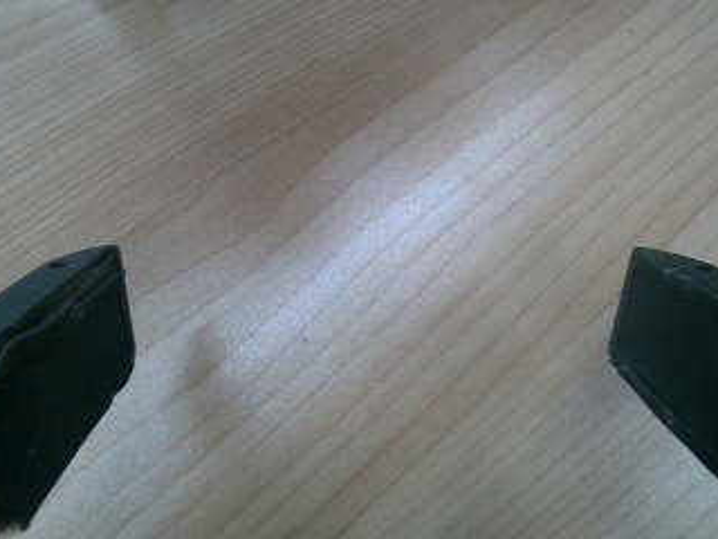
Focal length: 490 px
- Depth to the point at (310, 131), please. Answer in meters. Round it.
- About 0.13 m.
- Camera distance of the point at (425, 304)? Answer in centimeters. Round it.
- About 12 cm.
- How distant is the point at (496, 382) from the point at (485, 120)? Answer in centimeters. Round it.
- About 7 cm.
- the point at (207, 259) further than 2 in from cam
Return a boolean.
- True
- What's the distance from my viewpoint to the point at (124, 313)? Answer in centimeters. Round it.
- About 9 cm.
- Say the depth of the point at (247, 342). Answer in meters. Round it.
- About 0.12 m.
